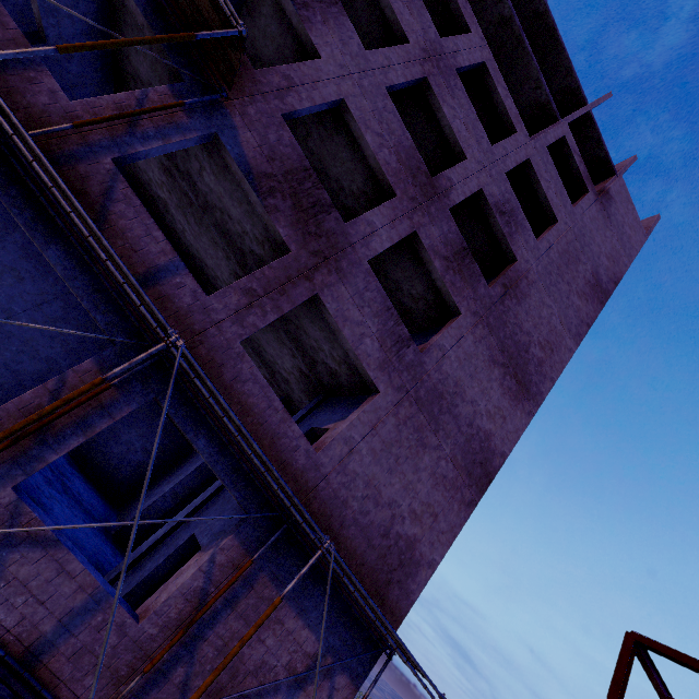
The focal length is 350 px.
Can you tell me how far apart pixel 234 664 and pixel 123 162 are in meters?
9.49

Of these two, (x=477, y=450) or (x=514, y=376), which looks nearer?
(x=477, y=450)

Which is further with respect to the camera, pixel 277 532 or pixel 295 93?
pixel 295 93

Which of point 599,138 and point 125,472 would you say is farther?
point 599,138

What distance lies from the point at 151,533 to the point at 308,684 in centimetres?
843

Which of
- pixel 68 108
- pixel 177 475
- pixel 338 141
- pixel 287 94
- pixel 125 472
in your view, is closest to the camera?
pixel 68 108

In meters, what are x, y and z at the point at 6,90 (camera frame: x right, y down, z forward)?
(-5.61, -4.23, 5.70)

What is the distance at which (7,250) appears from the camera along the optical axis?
1153 cm

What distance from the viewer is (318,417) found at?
11.0 m

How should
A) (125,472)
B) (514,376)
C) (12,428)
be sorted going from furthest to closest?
(125,472) → (514,376) → (12,428)

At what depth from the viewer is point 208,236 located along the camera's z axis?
11883 millimetres

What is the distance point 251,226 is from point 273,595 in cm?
868

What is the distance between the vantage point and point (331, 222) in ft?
28.6

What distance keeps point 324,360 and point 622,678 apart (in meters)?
16.2

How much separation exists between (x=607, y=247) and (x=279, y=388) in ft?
56.4

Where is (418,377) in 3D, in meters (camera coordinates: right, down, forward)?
(1.89, 0.76, 9.52)

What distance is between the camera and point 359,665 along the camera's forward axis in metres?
7.51

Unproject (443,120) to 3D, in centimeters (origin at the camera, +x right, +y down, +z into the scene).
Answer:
(321, -778, 1188)

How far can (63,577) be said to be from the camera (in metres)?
5.26

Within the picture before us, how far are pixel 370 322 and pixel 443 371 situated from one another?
278 centimetres

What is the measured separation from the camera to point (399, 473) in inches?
344

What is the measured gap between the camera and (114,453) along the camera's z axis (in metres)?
15.5

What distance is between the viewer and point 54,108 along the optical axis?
6012 millimetres
